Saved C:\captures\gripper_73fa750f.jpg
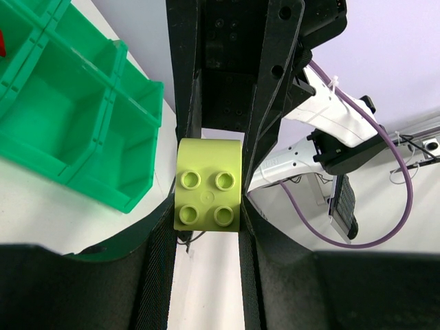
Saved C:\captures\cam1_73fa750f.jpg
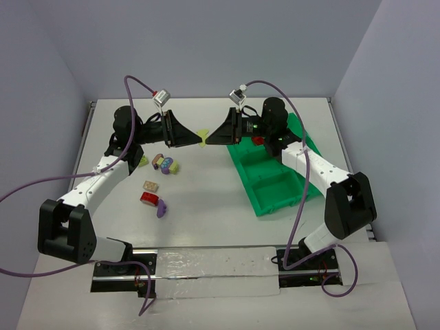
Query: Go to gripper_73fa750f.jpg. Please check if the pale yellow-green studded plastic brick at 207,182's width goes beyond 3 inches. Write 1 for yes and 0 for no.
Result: 0
